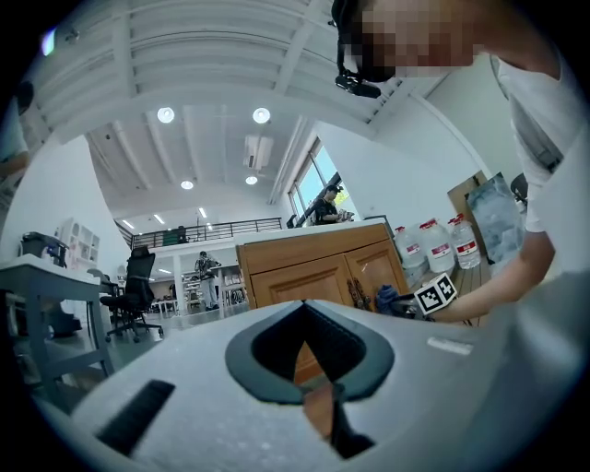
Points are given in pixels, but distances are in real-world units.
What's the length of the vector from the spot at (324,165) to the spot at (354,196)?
1.93 m
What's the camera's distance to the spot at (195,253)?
5.36 m
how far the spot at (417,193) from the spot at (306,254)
2.51 m
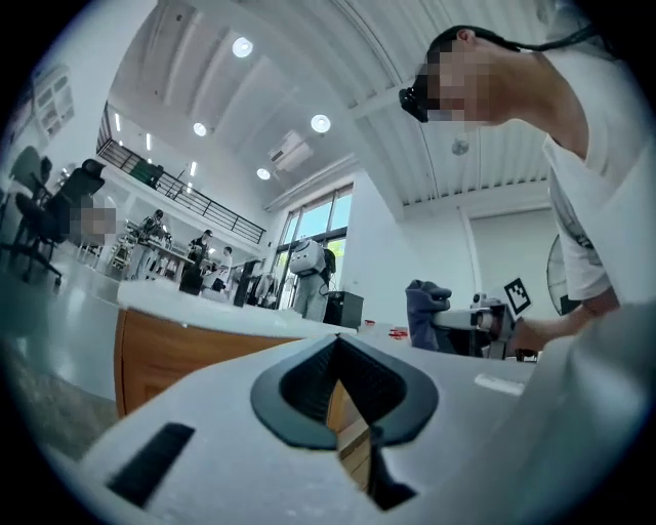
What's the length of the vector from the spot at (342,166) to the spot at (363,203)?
1.71 m
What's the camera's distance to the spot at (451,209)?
2.25 m
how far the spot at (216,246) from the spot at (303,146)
5.40 m
